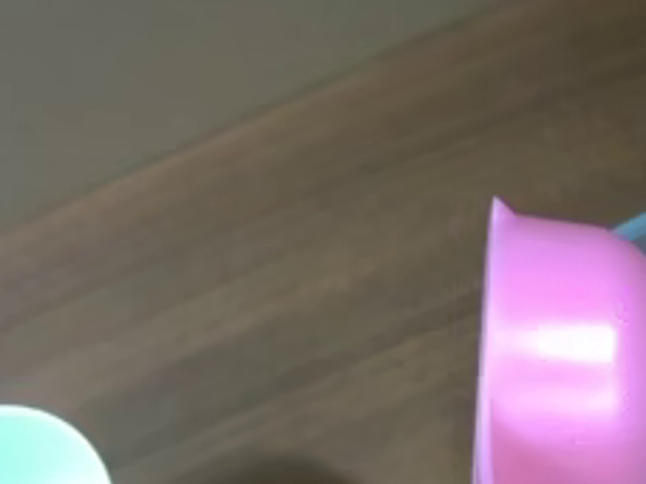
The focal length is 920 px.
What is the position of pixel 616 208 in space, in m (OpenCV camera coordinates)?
(0.154, -0.019, 0.468)

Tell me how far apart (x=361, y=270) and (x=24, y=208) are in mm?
261

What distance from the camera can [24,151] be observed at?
2.090ft

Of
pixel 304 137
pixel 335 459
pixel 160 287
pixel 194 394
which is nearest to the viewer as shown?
pixel 335 459

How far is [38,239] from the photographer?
2.143 ft

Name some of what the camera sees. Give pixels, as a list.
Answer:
- pink scoop [568, 411]

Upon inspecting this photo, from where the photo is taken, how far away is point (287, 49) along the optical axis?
0.621 m

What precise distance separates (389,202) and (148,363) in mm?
161

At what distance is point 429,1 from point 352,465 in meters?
0.323

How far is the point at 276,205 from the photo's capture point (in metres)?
0.579

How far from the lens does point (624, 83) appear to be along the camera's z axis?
526mm

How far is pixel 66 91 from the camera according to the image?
24.18 inches

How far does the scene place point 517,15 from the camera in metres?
0.607

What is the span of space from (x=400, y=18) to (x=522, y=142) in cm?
14.1

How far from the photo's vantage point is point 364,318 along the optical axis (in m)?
0.490

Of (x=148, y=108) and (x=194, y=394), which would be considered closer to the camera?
(x=194, y=394)

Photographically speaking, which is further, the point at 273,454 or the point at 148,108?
the point at 148,108

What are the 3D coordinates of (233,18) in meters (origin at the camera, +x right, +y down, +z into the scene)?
(-0.049, -0.134, 0.601)
